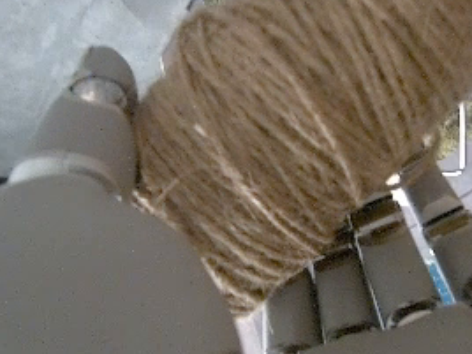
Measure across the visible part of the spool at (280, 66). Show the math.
Real span ≈ 5.5 cm
Edge pixels: (218, 2), (387, 176)
Span in pixels = √((387 − 218)² + (176 − 2)²) = 243 px
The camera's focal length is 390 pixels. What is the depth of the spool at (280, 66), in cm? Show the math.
Depth = focal length × real span ÷ span in pixels = 390 × 5.5 ÷ 243 = 8.8 cm
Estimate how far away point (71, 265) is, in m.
0.05
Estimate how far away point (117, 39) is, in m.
1.03
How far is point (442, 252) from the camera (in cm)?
10.6
